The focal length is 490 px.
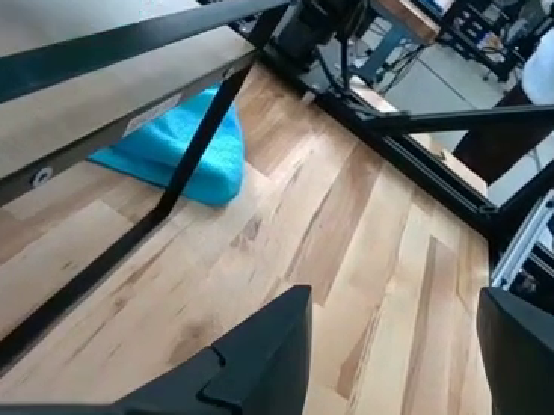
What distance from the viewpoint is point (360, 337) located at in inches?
15.26

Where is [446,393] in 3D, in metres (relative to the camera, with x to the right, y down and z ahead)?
(0.142, 0.157, 0.390)

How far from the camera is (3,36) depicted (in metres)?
0.18

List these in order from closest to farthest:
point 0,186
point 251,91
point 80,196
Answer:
1. point 0,186
2. point 80,196
3. point 251,91

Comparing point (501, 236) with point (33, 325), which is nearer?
point (33, 325)

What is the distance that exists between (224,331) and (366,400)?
0.12 meters

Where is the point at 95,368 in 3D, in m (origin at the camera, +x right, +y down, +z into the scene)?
(-0.094, 0.086, 0.274)

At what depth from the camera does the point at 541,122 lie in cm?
58.3

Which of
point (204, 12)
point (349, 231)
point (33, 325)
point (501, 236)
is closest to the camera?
point (204, 12)

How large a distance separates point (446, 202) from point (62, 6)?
54.6cm

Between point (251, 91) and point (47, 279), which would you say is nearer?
point (47, 279)

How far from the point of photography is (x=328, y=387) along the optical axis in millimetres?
338

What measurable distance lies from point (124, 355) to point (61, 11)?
177 mm

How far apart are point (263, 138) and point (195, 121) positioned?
0.11 m

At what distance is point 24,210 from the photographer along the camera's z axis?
32.3 centimetres

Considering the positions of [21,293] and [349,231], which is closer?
[21,293]

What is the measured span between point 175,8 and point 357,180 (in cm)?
34.0

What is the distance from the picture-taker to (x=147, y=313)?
31.3 centimetres

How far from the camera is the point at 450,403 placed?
385mm

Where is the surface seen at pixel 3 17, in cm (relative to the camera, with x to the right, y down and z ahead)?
(-9.2, -6.5, 18.8)

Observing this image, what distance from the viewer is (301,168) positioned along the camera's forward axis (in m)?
0.52

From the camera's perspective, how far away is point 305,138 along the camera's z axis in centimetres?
57.3

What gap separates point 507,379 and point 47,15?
7.98 inches
